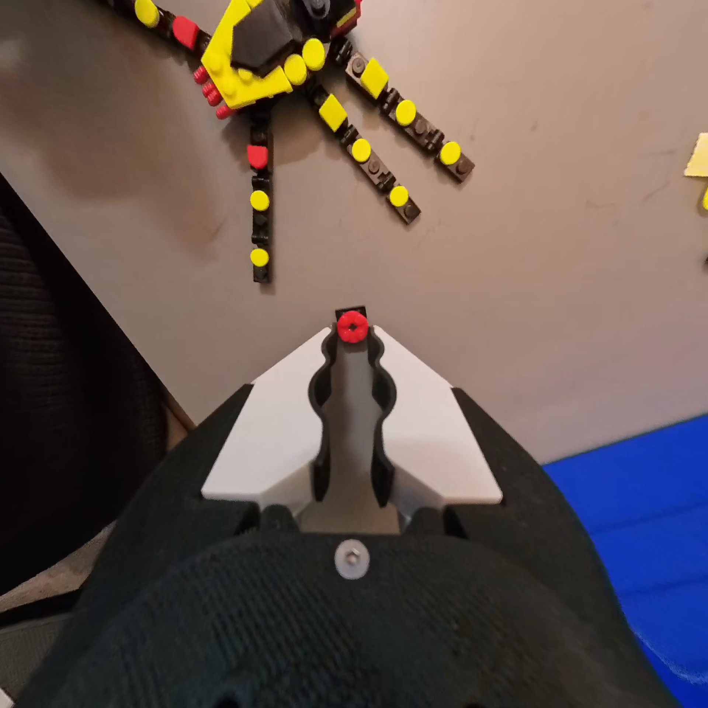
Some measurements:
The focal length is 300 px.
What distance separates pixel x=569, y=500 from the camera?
Somewhere near 15.6 cm.
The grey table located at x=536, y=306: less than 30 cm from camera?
yep
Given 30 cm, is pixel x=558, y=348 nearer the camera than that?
yep
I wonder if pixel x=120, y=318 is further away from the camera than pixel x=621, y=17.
yep
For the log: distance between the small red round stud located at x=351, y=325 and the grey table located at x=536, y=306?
That's roughly 9.5 cm.
